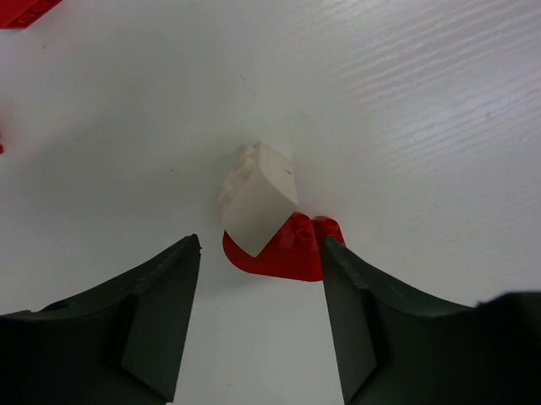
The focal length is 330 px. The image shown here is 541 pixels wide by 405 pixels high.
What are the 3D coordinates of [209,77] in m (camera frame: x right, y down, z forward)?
(-0.029, -0.057, 0.149)

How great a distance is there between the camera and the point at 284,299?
0.707ft

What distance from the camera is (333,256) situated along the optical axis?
0.390 ft

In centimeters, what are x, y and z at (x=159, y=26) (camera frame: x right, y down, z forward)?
(-4.8, -7.5, 13.9)

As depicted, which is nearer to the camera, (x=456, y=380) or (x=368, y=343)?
(x=456, y=380)

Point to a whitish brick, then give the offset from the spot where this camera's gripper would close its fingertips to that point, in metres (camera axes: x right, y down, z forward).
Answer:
(258,194), offset (0.000, -0.022, -0.013)

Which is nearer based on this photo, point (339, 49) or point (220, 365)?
point (339, 49)

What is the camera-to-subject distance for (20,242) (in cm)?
19.2

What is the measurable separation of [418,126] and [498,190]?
6.2 centimetres

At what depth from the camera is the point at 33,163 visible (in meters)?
0.17

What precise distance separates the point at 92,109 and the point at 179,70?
0.05 metres

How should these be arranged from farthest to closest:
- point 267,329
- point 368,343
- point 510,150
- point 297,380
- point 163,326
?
point 297,380 → point 267,329 → point 510,150 → point 163,326 → point 368,343

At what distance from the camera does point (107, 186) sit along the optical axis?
0.17 meters

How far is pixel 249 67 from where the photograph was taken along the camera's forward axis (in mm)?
147

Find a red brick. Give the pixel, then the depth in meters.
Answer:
(292, 249), 0.159 meters

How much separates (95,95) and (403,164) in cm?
15.4

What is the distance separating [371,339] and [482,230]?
0.15 m

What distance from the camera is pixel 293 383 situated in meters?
0.26

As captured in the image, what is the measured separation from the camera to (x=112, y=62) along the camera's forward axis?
146mm
